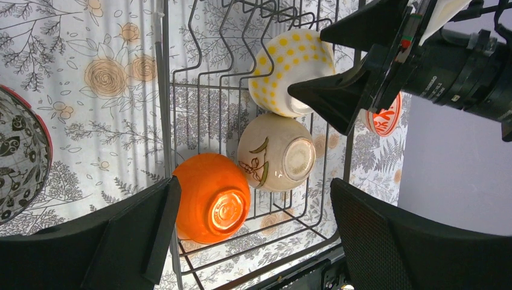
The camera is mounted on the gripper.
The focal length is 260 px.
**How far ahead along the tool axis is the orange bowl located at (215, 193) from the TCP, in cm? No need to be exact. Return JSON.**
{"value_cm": 6}

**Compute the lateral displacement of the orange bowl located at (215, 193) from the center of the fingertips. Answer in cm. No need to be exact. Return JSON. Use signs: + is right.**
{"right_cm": -4}

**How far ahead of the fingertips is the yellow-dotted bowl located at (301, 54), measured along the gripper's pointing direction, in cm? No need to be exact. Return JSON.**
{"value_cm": 19}

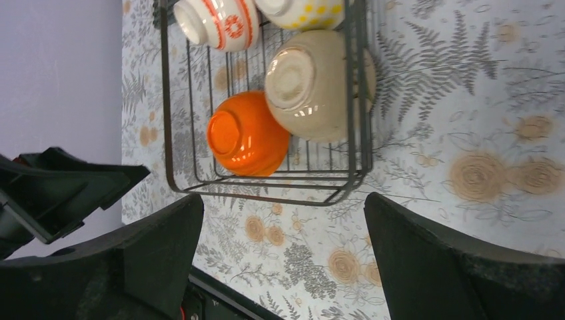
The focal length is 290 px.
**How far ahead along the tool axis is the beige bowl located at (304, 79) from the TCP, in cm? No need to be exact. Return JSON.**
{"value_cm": 14}

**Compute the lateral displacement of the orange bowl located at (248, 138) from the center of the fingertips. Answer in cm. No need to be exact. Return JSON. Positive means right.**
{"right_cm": -4}

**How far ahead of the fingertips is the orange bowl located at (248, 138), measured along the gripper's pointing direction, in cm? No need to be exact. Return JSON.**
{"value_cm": 15}

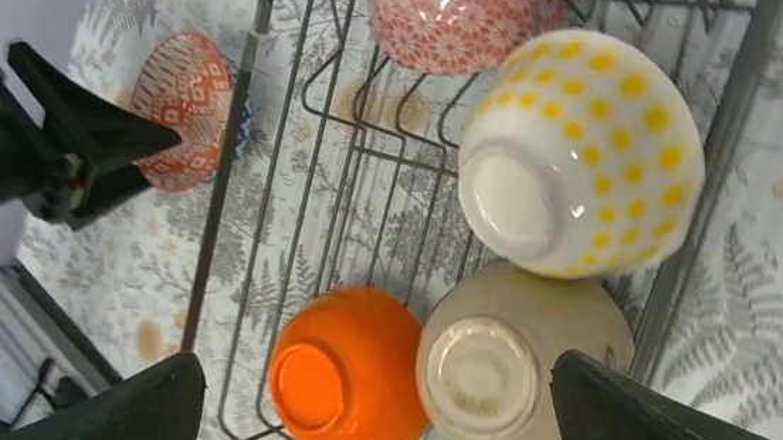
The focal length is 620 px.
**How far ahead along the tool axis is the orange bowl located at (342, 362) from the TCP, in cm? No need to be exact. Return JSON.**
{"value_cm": 11}

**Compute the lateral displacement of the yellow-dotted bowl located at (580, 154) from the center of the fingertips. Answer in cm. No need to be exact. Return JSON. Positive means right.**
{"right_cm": 8}

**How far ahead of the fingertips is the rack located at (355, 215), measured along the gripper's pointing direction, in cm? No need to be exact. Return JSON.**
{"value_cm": 24}

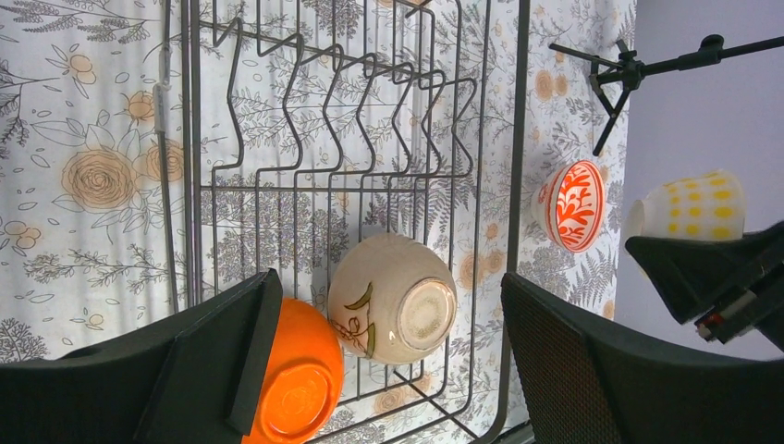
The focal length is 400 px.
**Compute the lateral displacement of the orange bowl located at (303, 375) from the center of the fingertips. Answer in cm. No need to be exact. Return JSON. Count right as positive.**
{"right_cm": -6}

